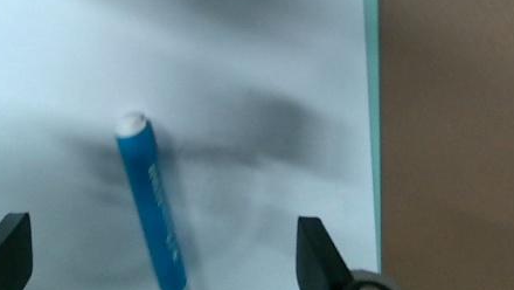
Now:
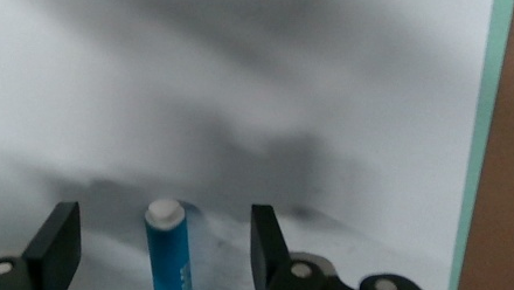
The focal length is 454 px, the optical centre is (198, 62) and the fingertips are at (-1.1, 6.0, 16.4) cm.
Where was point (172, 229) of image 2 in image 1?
[136, 135]
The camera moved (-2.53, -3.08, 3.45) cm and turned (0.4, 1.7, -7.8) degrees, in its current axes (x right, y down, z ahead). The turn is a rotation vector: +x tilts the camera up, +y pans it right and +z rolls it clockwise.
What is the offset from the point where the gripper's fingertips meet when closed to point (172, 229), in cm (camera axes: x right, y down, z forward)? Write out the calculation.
In image 1: (136, 135)
Lens distortion: small
With the camera's turn undone = (136, 135) rotated by (-0.4, -1.7, 7.8) degrees = (113, 129)
Parallax in y = 129 − 229 = -100 px
Pixels from centre = 129 − 62 = 67 px
Depth = (focal length × move down − pixels from centre × move ahead) / parallax = (454 × (-3.08) − 67 × 3.45) / (-100) = (-1398.32 − 231.15) / (-100) = -1629.47 / (-100) = 16.3 cm
Right of the camera = (x − centre x) × depth / focal length = (172 − 198) × 16.3 / 454 = -0.9 cm
Down from the camera = (y − centre y) × depth / focal length = (229 − 62) × 16.3 / 454 = 6.0 cm
From the fingertips = (right, down, depth) − fingertips = (-0.9, 6.0, 16.3) − (-1.1, 6.0, 16.4) = (0.2, 0.0, -0.1) cm
Is that point where the fingertips would close? yes
